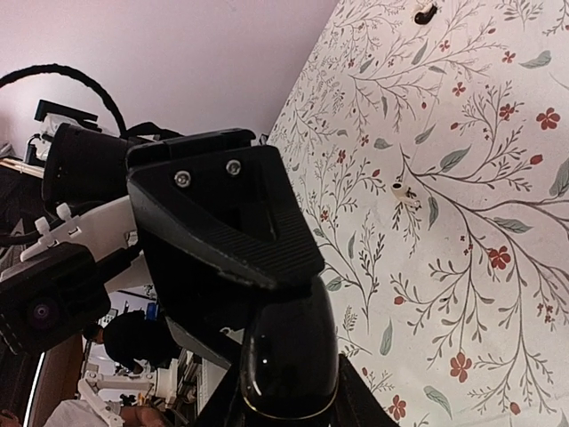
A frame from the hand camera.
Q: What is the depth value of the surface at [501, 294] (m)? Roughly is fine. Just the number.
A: 0.15
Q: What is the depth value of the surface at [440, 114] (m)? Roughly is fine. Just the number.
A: 0.23
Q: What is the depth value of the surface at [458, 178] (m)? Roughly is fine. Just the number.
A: 0.20
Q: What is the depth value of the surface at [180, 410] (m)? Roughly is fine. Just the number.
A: 0.87
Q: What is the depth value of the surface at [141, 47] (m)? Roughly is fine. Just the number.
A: 0.58
